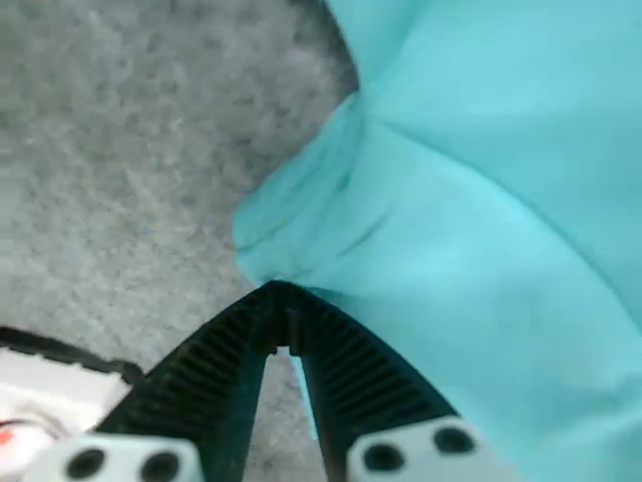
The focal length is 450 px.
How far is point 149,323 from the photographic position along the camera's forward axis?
0.148 metres

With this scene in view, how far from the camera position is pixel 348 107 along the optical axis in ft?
0.306

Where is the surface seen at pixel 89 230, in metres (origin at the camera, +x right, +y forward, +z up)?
(-0.063, 0.128, 0.001)

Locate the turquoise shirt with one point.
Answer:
[482,231]

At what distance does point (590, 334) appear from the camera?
11.6 cm

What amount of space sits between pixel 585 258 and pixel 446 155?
0.042 m

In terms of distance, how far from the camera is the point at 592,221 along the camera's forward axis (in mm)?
98

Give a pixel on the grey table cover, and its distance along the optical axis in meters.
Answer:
(130, 131), 0.106 meters

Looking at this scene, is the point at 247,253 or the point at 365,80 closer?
the point at 365,80

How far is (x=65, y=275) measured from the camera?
142 mm

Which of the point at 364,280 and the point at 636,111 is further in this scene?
the point at 364,280

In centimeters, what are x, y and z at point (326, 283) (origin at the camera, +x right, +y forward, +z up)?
(0.3, 12.1, -1.3)

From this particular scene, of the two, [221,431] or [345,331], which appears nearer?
[221,431]

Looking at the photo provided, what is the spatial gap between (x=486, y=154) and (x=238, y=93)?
53 millimetres

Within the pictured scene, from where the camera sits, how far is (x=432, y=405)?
0.087 m

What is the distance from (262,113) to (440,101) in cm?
3.7

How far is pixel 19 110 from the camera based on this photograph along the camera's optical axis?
0.109 meters

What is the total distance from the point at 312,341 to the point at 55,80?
83 mm

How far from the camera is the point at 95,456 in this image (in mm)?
74
